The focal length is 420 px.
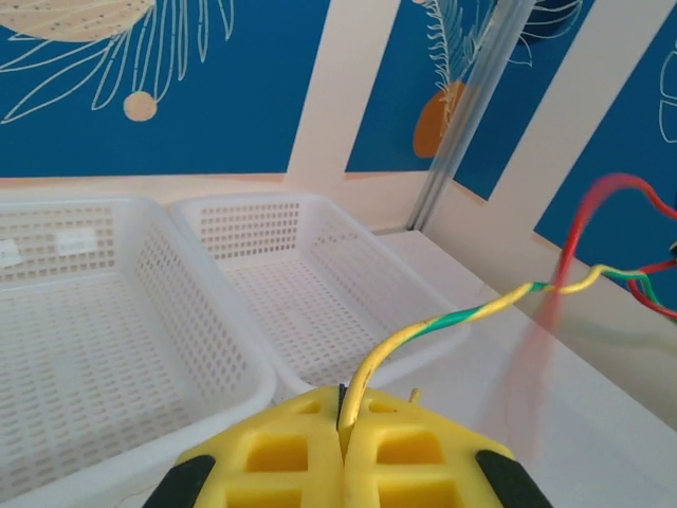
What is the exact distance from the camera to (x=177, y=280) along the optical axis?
459 millimetres

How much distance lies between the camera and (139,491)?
1.133 ft

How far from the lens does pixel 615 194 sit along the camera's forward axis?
0.68 m

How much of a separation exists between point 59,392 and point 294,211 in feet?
1.29

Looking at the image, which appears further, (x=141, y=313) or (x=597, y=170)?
(x=597, y=170)

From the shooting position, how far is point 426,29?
67.1 centimetres

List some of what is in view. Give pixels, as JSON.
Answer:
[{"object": "yellow-green cable", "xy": [465, 314]}]

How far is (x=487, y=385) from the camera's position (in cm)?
58.0

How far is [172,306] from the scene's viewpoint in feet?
1.51

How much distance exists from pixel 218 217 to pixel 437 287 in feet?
1.34

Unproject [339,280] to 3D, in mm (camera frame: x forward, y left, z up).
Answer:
(648, 0, -43)

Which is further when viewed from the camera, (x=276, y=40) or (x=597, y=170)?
(x=597, y=170)

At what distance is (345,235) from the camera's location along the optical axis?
2.110 feet

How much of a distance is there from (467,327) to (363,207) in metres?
0.40

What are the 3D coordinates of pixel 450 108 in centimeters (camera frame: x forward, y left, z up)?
(82.9, -22.2, 29.0)

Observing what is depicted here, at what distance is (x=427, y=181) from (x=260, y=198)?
0.44 metres

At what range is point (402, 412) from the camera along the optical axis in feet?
0.25
